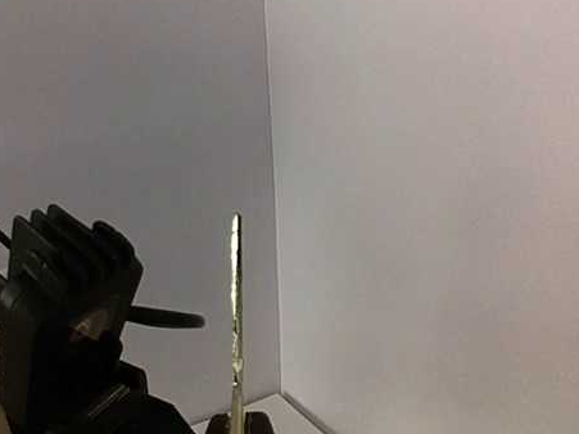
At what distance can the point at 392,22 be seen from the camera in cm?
44.0

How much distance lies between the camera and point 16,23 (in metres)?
0.416

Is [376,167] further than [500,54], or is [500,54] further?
[376,167]

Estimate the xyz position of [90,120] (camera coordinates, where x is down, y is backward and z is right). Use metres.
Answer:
(-0.120, -0.498, -0.244)

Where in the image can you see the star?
(236, 324)

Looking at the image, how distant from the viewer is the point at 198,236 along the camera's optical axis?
0.620 meters

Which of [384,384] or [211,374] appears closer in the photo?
[384,384]

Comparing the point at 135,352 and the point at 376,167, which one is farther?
the point at 135,352

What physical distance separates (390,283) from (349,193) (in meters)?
0.122

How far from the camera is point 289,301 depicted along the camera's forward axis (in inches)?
27.79

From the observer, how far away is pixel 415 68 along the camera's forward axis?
0.432 m

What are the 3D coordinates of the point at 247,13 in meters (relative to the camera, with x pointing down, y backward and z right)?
(-0.295, -0.592, -0.057)

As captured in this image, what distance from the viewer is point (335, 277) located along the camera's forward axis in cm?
60.2

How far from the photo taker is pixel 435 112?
42.4 cm

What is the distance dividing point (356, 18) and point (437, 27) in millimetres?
114

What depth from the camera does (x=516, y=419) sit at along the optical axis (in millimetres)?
388

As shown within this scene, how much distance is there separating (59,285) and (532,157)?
37.9cm

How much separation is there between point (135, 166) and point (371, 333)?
1.235 ft
